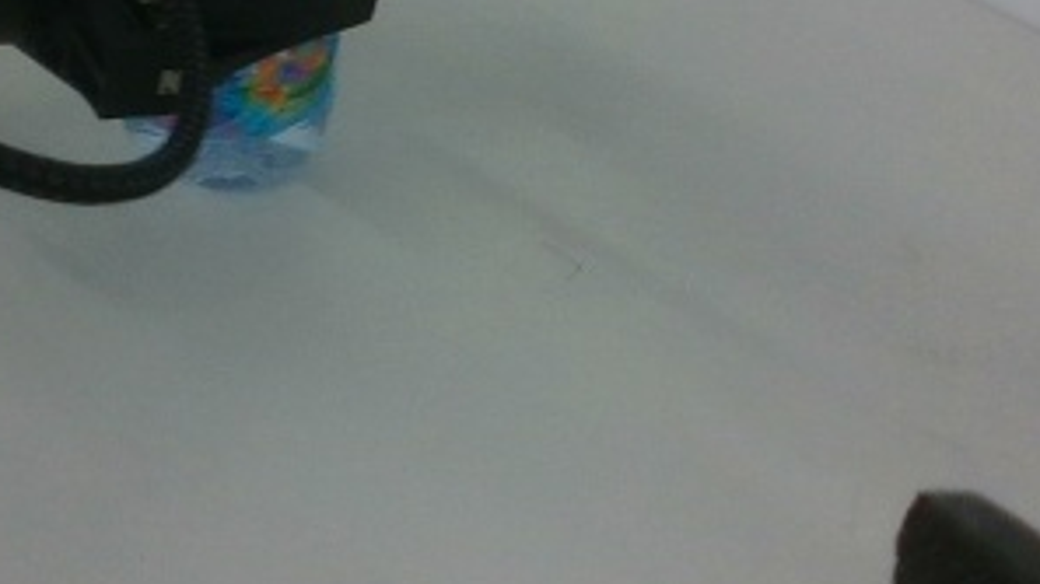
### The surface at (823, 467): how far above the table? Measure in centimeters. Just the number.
0.0

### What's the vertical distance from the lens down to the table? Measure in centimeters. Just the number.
35.7

